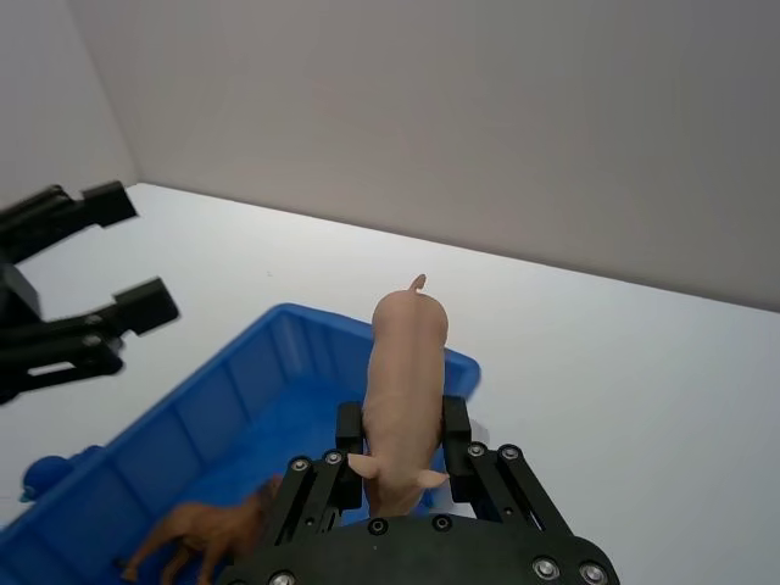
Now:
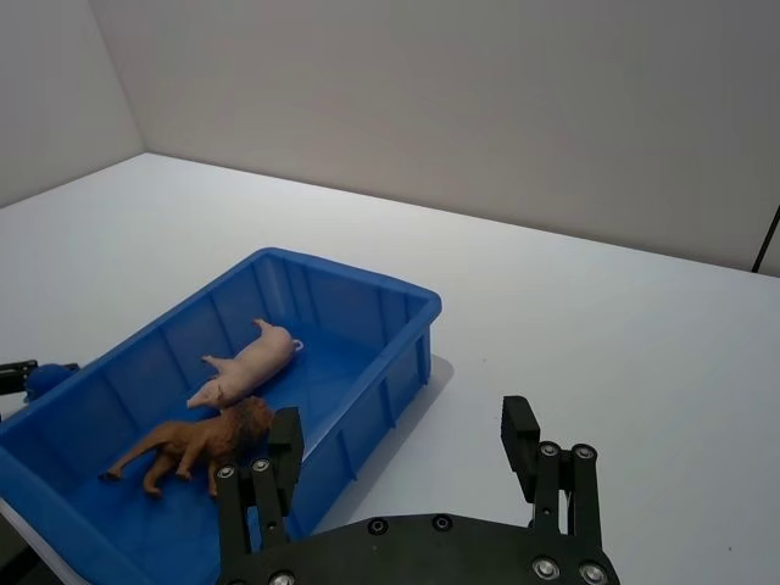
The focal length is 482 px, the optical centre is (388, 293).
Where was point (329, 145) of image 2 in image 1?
[336, 179]
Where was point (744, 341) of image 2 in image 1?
out of view
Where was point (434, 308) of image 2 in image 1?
[474, 377]
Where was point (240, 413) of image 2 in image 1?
[265, 502]
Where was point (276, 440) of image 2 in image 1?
on the gripper
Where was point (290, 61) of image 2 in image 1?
[295, 94]
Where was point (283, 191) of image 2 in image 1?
[288, 227]
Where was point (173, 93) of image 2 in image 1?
[171, 124]
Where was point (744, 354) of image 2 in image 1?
out of view
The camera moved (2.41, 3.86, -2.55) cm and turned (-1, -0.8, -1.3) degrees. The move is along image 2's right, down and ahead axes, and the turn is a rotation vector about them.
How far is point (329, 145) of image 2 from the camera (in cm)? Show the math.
Same point in image 1: (336, 179)
Lens distortion: small
Corrected for the turn = (336, 179) rotated by (1, 0.8, 1.3) degrees = (345, 169)
Disparity in y = 169 − 145 = 24 px
Pixels from centre = 169 − 293 = -124 px
Depth = (focal length × move down − pixels from centre × move ahead) ÷ disparity = (482 × 3.86 − (-124) × (-2.55)) ÷ 24 = (1860.52 − 316.2) ÷ 24 = 1544.32 ÷ 24 = 64.3 cm
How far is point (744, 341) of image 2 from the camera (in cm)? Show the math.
Same point in image 1: out of view, so can't triangulate
Depth by eye ≈ 36.3 cm
